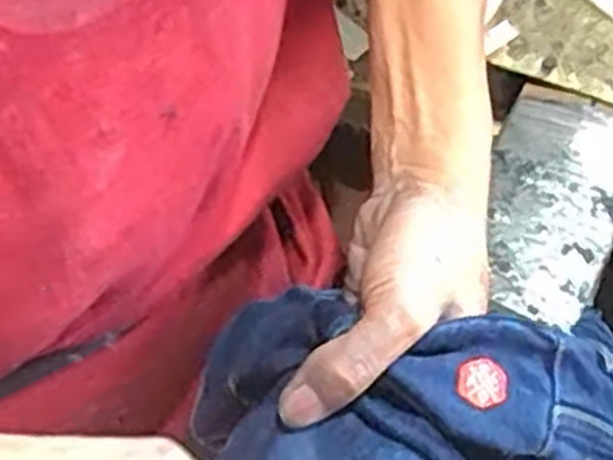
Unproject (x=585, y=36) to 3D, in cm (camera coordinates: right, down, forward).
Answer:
(19.0, -13.3, 61.4)

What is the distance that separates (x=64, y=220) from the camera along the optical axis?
316 millimetres

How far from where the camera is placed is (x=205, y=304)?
0.448 m

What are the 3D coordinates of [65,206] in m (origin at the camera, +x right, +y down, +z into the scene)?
(-0.071, -0.008, 0.314)

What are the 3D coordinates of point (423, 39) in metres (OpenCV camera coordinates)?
(0.053, -0.086, 0.418)

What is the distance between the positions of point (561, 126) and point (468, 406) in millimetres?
274

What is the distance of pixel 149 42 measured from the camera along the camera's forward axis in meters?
0.300

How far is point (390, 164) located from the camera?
42.5 cm

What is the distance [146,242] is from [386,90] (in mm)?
138

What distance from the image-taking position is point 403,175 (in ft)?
1.369

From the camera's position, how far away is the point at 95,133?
304mm

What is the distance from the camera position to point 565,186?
57.0 cm

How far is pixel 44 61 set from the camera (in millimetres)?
276

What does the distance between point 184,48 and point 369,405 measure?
0.158 meters

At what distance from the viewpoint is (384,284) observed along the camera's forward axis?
379 mm
